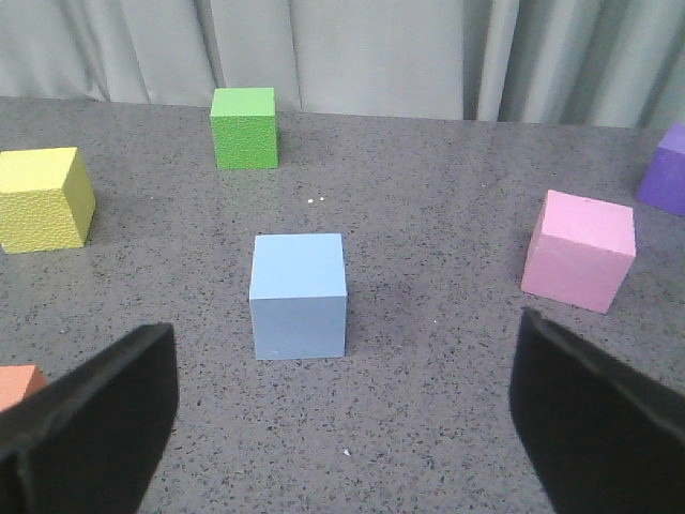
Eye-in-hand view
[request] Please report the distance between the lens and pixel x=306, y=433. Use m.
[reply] About 0.319 m
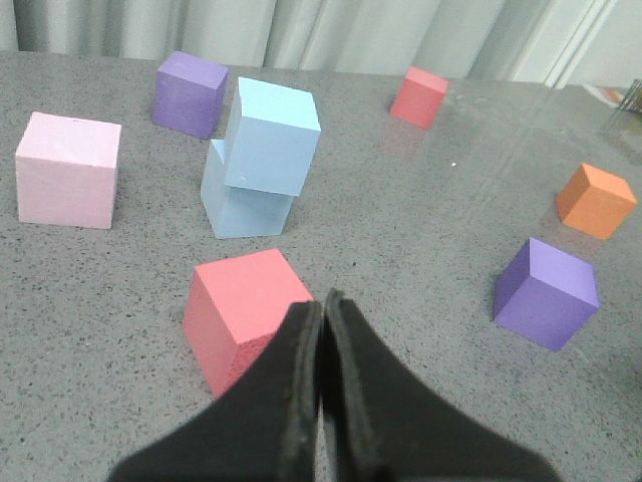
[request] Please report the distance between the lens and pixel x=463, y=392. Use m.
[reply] About 0.367 m
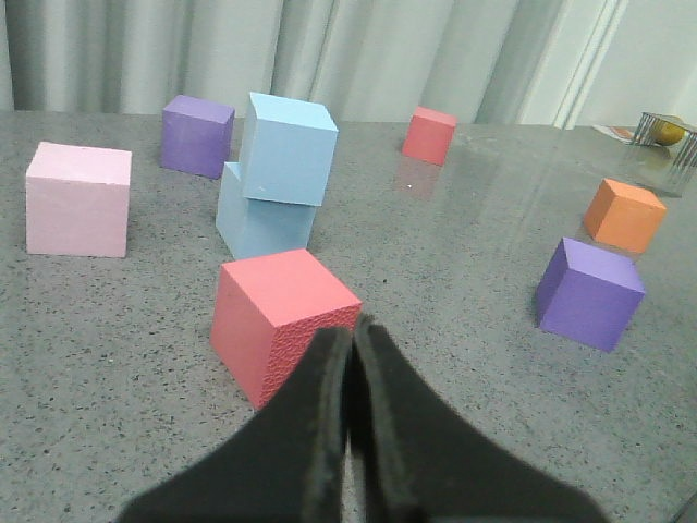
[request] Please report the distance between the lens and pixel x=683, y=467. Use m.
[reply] About 0.342 m
